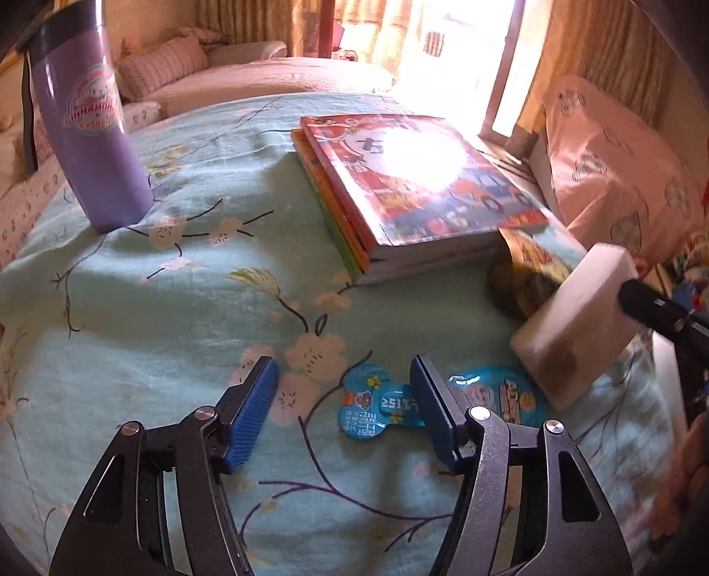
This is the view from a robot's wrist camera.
i need the depth for the surface at (313,465)
Report lengths in meters.
0.097
Which is at a greater distance from the camera, the surface at (454,75) or the surface at (485,370)?
surface at (454,75)
closer to camera: the surface at (297,81) or the surface at (407,488)?
surface at (407,488)
Compute the depth of the surface at (239,419) in camera coordinates. Report lengths in meters.
0.075
